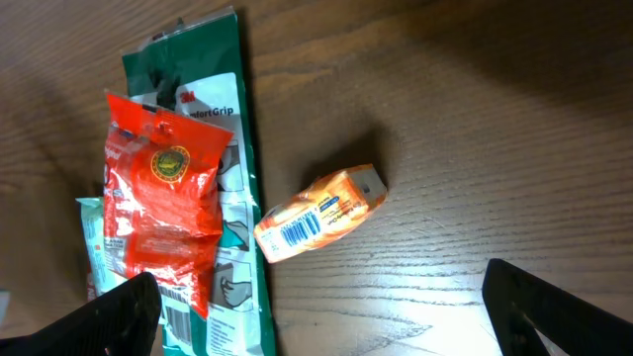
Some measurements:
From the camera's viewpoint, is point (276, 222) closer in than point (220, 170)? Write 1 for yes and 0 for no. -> 1
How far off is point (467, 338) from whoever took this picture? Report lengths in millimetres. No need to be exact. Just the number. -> 202
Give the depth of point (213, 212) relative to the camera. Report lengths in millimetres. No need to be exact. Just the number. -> 238
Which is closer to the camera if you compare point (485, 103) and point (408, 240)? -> point (485, 103)
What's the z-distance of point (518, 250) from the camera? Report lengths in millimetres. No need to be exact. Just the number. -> 183
